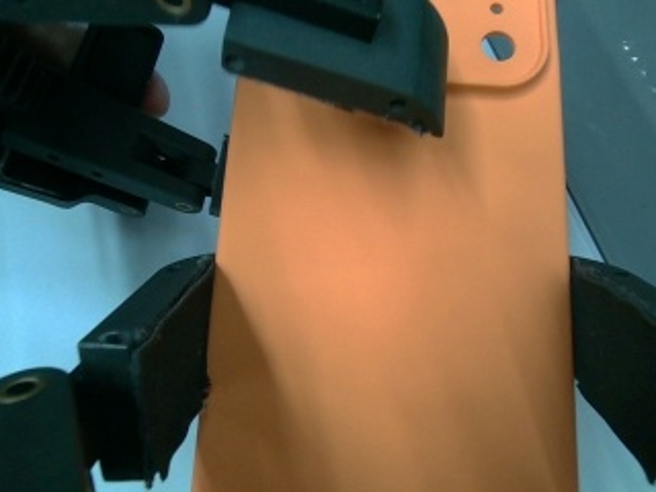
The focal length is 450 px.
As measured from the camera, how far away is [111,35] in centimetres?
11.9

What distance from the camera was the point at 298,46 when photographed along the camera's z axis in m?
0.066

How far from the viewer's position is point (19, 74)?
0.343 ft

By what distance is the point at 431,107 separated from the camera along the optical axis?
7.4 centimetres

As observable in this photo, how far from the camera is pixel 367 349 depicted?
0.080 m

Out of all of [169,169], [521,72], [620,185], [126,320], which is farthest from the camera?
[620,185]

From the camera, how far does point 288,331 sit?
3.19 inches

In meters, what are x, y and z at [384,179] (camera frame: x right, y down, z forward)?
(0.011, -0.013, 0.085)

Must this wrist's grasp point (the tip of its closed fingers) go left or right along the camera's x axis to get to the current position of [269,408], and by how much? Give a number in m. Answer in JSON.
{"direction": "left", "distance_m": 0.023}

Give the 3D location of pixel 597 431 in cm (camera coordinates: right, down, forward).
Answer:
(8.6, 5.9, 13.7)

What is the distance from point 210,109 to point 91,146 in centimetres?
7.8

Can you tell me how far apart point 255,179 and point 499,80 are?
51 mm

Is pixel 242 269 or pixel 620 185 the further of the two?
pixel 620 185

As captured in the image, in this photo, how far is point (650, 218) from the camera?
0.154m

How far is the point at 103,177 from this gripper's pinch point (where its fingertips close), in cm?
7.4

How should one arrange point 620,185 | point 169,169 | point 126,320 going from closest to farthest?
1. point 126,320
2. point 169,169
3. point 620,185

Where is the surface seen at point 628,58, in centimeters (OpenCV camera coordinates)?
(11.8, -7.4, 17.0)

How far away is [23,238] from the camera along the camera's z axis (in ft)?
0.567

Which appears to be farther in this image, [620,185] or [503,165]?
[620,185]

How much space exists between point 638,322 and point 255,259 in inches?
2.50

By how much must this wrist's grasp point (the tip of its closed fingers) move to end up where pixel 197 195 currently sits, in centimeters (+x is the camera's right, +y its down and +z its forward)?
(-4.9, -2.0, 1.2)

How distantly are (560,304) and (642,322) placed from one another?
16mm

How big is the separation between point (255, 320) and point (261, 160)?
0.030 metres

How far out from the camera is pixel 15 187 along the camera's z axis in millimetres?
120

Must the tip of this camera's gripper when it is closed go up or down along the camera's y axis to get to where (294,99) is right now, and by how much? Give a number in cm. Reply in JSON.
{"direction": "up", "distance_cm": 3.5}

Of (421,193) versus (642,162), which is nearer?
(421,193)

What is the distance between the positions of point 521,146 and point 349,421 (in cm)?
6.0
